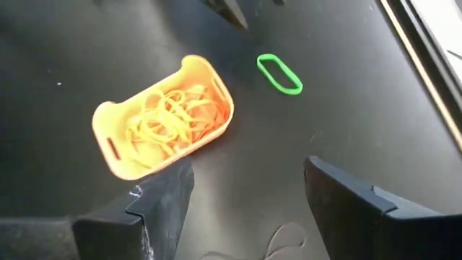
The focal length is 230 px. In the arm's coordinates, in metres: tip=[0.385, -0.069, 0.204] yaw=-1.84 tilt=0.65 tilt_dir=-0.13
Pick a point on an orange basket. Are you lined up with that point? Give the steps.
Orange basket: at (167, 119)
Going straight down, the gripper lands at: (252, 187)
Gap right in the picture ≈ -0.112 m
Gap up in the picture ≈ 0.086 m
Picture right, in the arm's axes = (cos(yaw), sin(yaw)) = (cos(-1.84), sin(-1.84)) = (-0.266, -0.964)
Picture up, in the arm's axes = (-sin(yaw), cos(yaw)) = (0.964, -0.266)
Move = gap right × picture right + gap up × picture up = -0.112 × (-0.266, -0.964) + 0.086 × (0.964, -0.266) = (0.113, 0.085) m
Goal = tip + move = (0.385, -0.069) + (0.113, 0.085) = (0.498, 0.016) m
Distance to move = √(0.113² + 0.085²) = 0.141 m
Lined up (within 0.02 m)? 0.141 ≥ 0.02, so no
